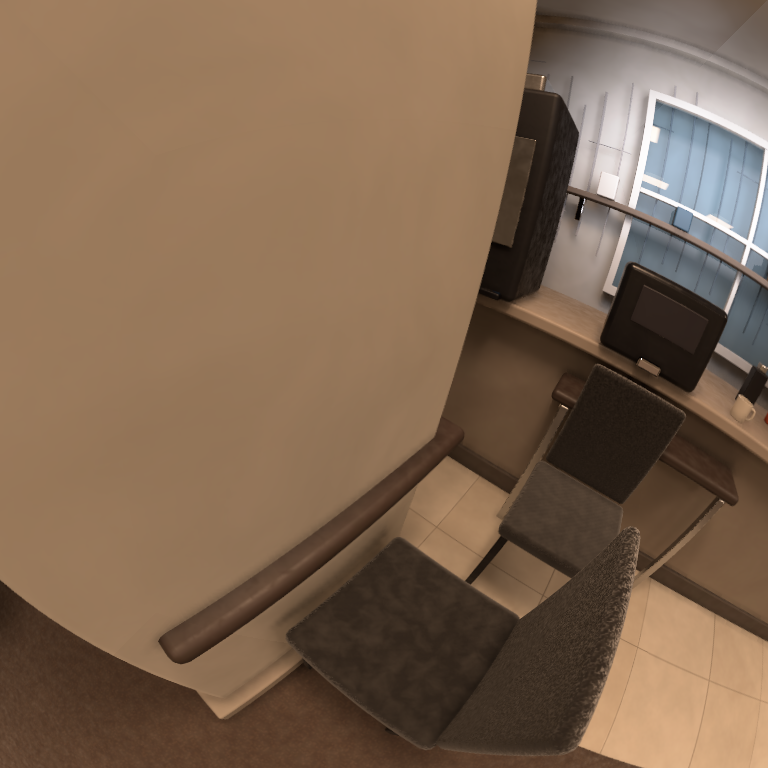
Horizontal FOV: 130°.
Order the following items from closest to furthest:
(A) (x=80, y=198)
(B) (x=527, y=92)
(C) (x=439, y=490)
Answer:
1. (A) (x=80, y=198)
2. (B) (x=527, y=92)
3. (C) (x=439, y=490)

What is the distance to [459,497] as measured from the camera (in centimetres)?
161.7

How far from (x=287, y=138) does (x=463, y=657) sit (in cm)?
95.3

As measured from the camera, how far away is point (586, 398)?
1048 mm

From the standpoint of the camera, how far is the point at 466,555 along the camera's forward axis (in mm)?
1330

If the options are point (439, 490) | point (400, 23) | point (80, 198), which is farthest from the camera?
point (439, 490)

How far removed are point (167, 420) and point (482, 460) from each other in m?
1.683

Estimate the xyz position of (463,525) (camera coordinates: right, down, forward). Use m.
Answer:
(0.375, 0.668, 1.471)

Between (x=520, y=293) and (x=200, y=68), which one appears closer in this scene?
(x=200, y=68)

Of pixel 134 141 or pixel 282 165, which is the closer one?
pixel 134 141

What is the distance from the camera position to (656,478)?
3.698ft

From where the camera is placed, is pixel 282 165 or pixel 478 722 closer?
pixel 282 165

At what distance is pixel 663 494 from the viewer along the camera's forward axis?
1115mm

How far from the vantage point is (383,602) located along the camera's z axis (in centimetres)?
70.7

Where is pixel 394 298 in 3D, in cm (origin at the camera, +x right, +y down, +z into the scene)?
(1.3, -10.8, 41.7)

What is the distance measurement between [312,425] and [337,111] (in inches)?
13.41

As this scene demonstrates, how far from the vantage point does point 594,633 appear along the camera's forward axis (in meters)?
0.294

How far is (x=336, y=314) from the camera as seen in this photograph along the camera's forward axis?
0.348 metres

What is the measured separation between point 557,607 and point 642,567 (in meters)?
1.377

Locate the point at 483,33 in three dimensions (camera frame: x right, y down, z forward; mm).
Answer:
(134, -474, 264)

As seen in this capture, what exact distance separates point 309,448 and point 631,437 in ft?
3.679

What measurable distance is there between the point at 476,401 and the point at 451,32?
154.9 cm

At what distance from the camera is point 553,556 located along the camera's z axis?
0.865 meters
